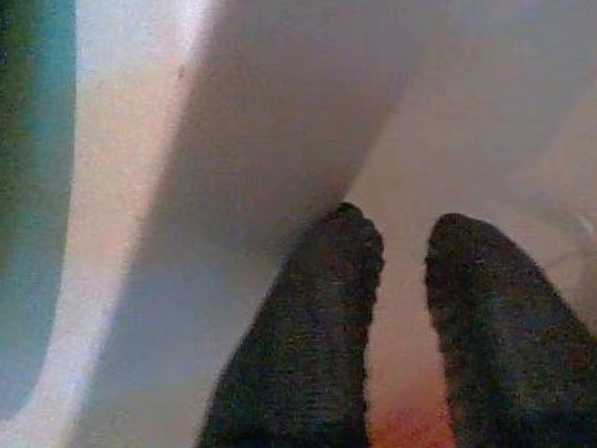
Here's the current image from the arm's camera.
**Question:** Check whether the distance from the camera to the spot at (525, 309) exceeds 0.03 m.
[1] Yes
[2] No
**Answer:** 1

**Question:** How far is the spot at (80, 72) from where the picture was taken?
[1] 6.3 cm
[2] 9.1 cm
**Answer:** 2

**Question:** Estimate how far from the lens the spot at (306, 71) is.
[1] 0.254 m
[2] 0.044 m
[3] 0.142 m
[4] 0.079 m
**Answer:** 4

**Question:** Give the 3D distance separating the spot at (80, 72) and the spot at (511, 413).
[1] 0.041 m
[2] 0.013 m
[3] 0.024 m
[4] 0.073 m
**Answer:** 4

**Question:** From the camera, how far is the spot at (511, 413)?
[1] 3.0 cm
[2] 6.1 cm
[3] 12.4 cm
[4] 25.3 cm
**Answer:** 2

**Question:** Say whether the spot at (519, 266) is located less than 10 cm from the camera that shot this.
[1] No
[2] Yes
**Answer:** 2

